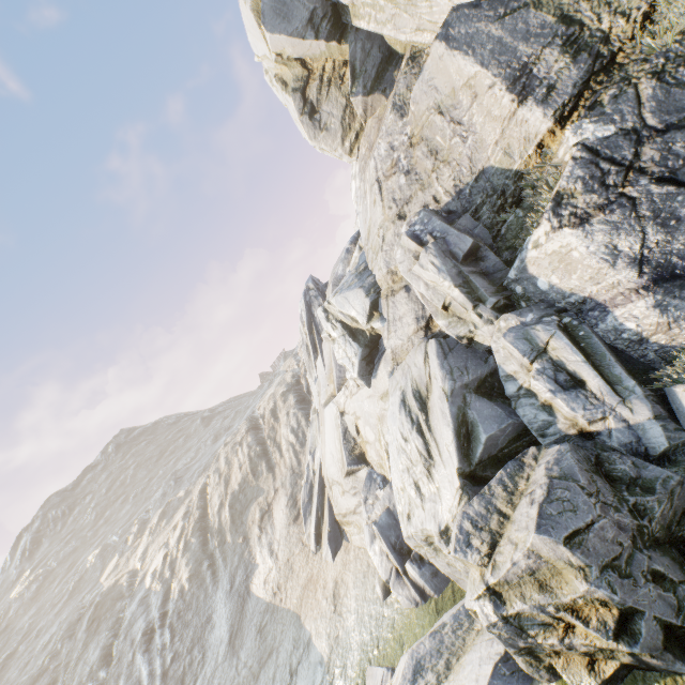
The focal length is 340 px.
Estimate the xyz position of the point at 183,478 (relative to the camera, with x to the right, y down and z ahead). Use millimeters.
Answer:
(-25204, 21640, 54312)

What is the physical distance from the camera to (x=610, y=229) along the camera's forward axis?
254 inches

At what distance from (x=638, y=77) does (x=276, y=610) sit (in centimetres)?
2592

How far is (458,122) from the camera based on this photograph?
32.5ft

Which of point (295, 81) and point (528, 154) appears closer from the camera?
point (528, 154)

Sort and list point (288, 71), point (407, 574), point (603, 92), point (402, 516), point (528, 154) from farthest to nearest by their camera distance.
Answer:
point (288, 71), point (407, 574), point (402, 516), point (528, 154), point (603, 92)

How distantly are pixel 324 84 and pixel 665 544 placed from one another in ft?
63.4

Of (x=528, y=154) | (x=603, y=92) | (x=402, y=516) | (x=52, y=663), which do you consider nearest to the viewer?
(x=603, y=92)

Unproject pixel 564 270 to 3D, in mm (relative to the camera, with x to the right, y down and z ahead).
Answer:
(4714, -1533, 7270)

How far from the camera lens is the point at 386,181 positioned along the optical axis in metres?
13.4

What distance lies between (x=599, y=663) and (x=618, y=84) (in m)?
10.2

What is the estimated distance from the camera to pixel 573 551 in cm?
471

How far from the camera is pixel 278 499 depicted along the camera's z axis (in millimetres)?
27438

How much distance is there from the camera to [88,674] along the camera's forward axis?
2797cm

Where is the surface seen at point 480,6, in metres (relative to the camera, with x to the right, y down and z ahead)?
(3.65, -8.91, 9.09)

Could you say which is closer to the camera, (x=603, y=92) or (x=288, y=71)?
(x=603, y=92)

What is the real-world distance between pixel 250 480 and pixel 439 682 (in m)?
27.6

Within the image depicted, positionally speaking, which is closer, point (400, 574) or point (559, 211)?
point (559, 211)

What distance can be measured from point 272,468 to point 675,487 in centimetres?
3034

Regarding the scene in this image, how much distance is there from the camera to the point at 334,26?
44.1 feet

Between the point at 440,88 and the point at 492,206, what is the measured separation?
13.7ft

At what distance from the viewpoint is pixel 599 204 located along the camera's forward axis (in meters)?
6.68

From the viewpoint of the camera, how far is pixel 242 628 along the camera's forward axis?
2083 cm
